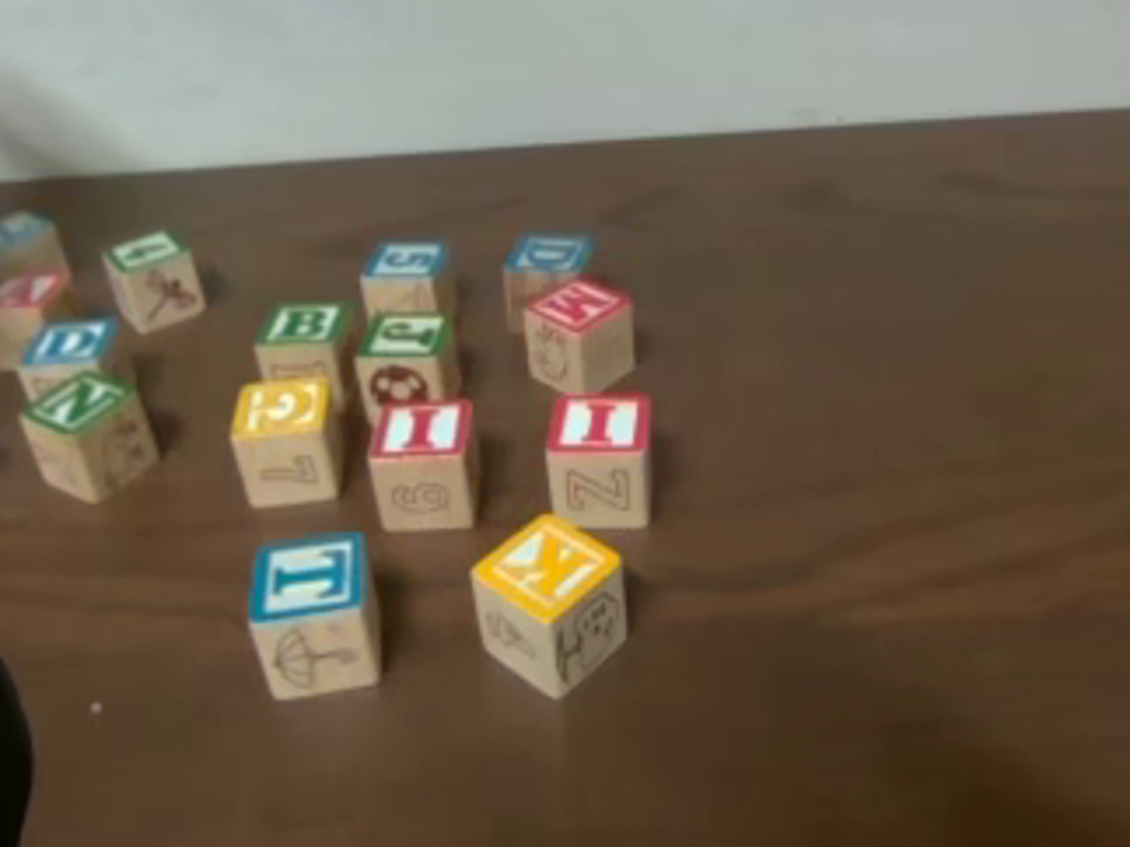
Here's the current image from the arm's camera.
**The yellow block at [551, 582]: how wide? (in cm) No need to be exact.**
5 cm

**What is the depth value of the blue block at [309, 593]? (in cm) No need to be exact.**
30 cm

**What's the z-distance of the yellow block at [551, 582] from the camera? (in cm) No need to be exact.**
30 cm

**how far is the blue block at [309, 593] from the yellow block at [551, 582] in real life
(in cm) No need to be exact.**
6 cm

